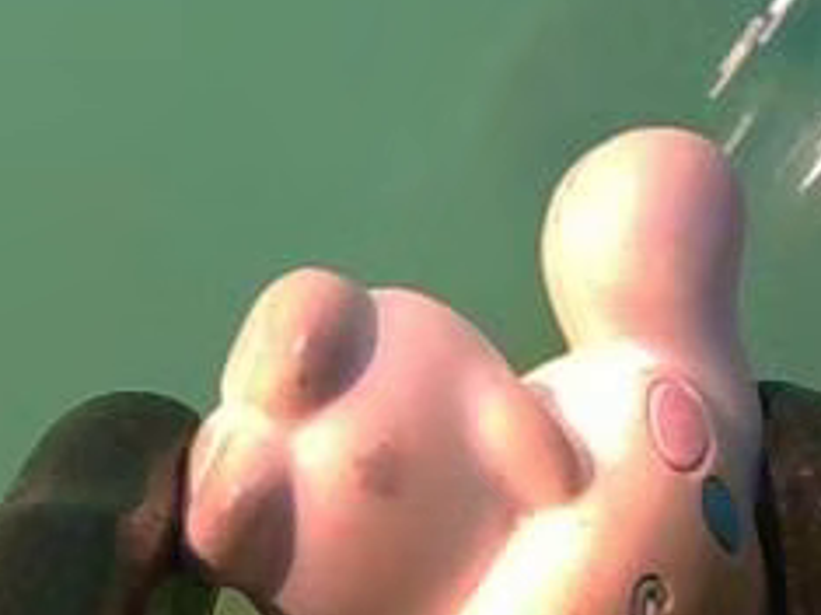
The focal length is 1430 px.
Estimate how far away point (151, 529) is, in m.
0.08
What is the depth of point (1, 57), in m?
0.12
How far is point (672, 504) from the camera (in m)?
0.08
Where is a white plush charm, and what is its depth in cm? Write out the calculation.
Location: (515, 564)
Edge pixels: (186, 508), (752, 508)
Apparent span = 752 - 186 = 566 px
True span ≈ 3.4 cm
Distance = focal length · true span / apparent span = 1430 · 3.4 / 566 = 8.6 cm
